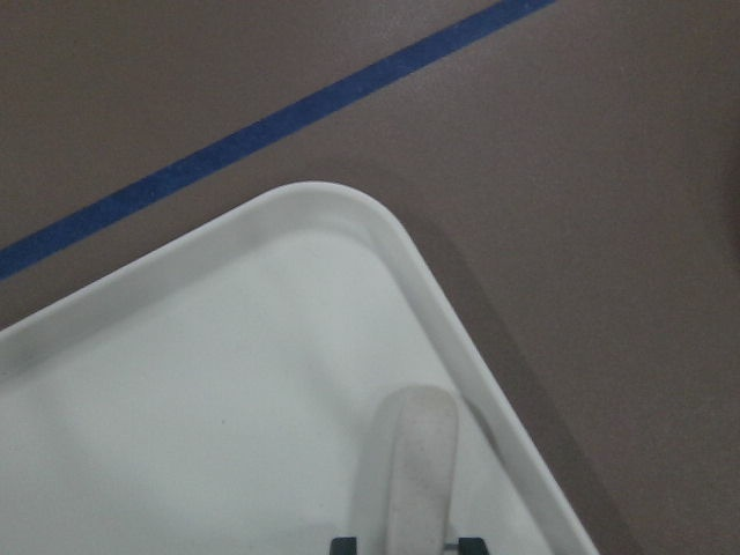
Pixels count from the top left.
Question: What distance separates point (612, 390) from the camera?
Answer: 169 mm.

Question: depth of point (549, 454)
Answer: 165 mm.

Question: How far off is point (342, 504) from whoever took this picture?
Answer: 161 mm.

